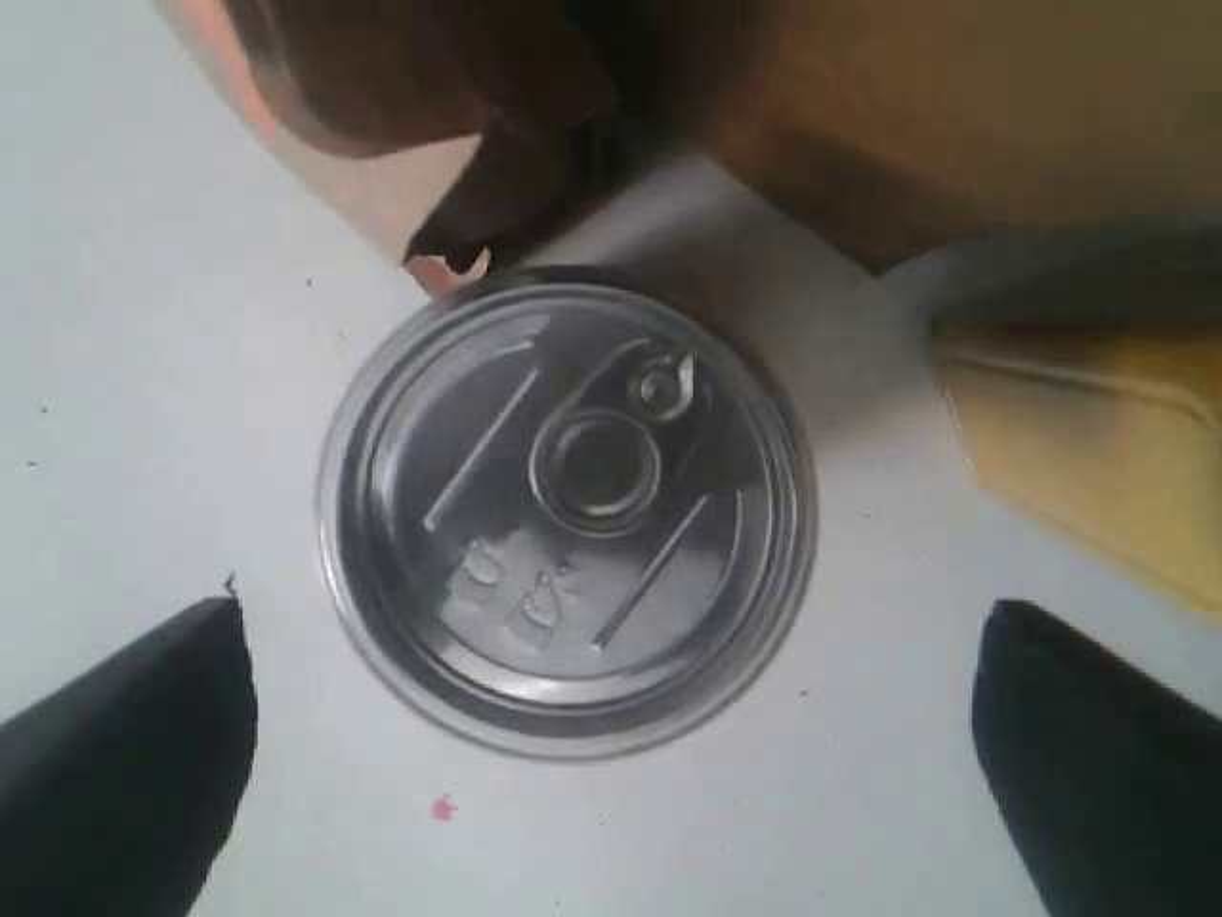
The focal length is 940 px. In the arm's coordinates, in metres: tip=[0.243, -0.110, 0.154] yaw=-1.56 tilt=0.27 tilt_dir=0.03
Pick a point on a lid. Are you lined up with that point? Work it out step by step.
Lid: pixel (566, 509)
Spot straight below the gripper: (619, 598)
Gap right in the image ≈ -0.009 m
Gap up in the image ≈ 0.014 m
Image right, in the arm's axes = (cos(yaw), sin(yaw)) = (cos(-1.56), sin(-1.56)) = (0.011, -1.000)
Image up, in the arm's axes = (-sin(yaw), cos(yaw)) = (1.000, 0.011)
Move = gap right × image right + gap up × image up = -0.009 × (0.011, -1.000) + 0.014 × (1.000, 0.011) = (0.014, 0.009) m
Goal = tip + move = (0.243, -0.110) + (0.014, 0.009) = (0.257, -0.101) m
Length of the move = √(0.014² + 0.009²) = 0.017 m
Lined up (within 0.02 m)? 0.017 < 0.02, so yes
